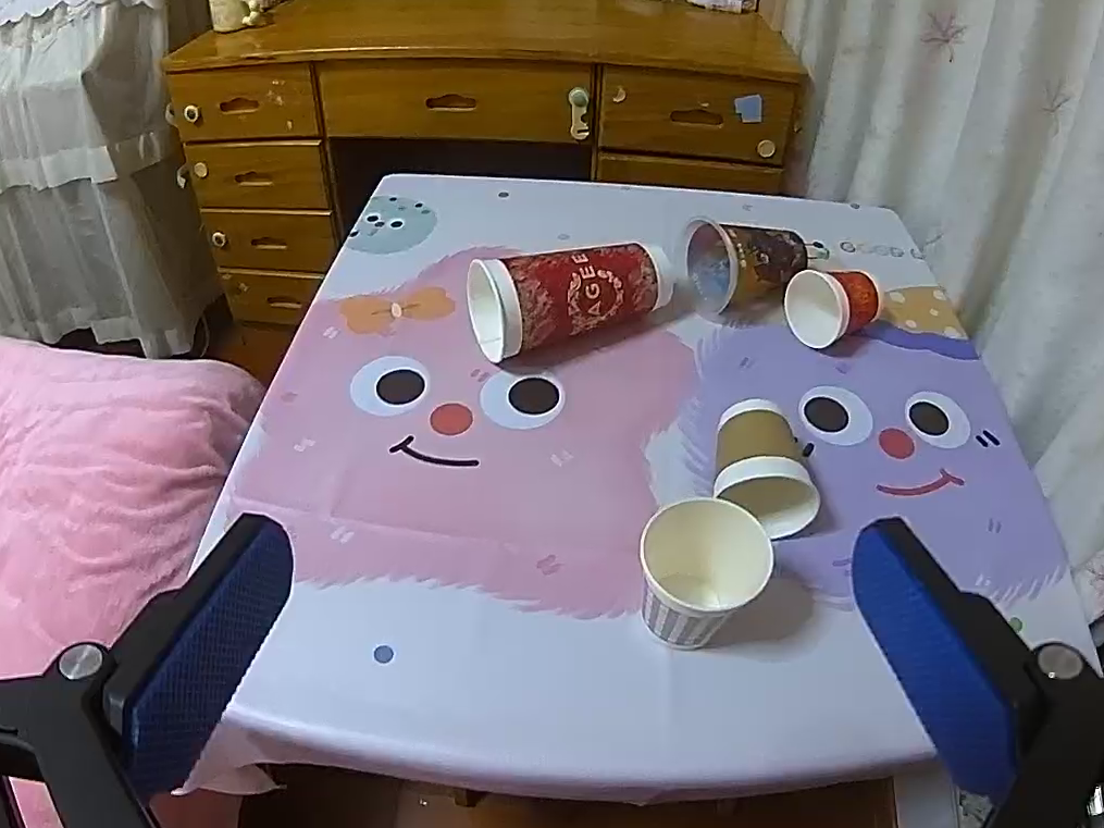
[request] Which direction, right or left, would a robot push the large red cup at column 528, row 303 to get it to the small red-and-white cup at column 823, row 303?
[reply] right
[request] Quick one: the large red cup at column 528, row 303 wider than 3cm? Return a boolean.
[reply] True
